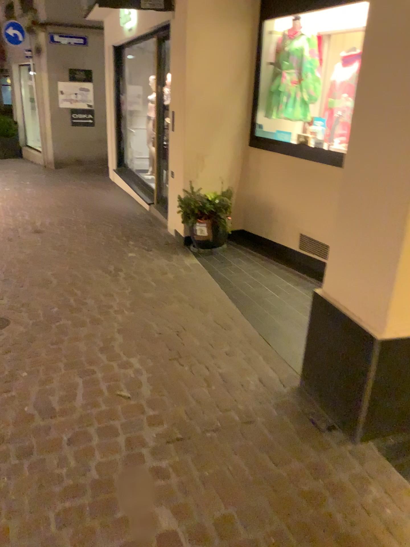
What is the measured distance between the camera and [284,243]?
4422mm

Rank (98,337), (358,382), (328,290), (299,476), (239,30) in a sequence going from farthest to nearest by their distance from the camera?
(239,30) > (98,337) > (328,290) > (358,382) > (299,476)

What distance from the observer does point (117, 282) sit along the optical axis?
3799mm

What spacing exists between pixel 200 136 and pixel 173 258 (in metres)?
1.26

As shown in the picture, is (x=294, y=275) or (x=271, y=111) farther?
(x=271, y=111)

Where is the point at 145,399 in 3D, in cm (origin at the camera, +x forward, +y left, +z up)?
(223, 29, -65)

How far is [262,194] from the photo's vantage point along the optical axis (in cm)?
466

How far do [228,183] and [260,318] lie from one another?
212 cm

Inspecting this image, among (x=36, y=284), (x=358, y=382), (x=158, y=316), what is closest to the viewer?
(x=358, y=382)

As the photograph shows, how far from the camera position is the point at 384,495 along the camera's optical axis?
5.41ft

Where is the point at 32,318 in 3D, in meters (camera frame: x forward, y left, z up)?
(3.13, 1.19, -0.35)

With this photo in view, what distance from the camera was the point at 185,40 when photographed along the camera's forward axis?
4.23m

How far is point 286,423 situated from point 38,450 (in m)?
1.08

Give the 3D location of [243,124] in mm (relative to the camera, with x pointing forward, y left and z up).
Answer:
(4633, -402, 1468)

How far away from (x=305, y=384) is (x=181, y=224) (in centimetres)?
270

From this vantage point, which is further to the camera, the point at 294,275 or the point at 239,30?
the point at 239,30

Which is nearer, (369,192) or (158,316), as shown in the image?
(369,192)

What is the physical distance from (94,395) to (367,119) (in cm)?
176

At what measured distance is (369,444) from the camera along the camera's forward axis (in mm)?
1894

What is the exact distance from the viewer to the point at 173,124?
4508 millimetres

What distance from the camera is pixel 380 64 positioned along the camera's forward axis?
165 centimetres

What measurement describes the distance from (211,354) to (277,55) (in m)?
2.98

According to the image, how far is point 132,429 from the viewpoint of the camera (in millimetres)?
2018
